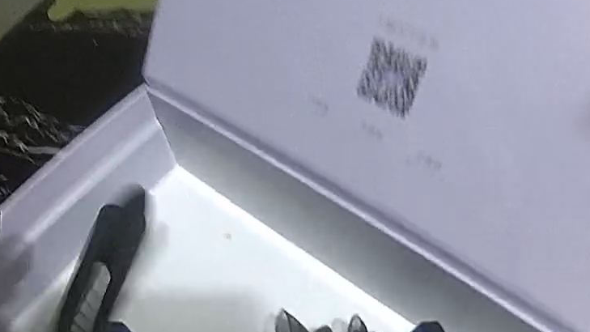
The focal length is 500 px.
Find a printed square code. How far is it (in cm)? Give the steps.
Location: (393, 70)
Endpoints: (380, 106), (402, 47)
Size in pixels = sqrt((402 - 380)^2 + (106 - 47)^2) = 63 px
True size ≈ 1.9 cm
Depth = focal length * true size / size in pixels = 500 * 1.9 / 63 = 15.1 cm
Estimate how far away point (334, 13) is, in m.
0.151
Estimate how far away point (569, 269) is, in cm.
12.3
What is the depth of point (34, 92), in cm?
32.4
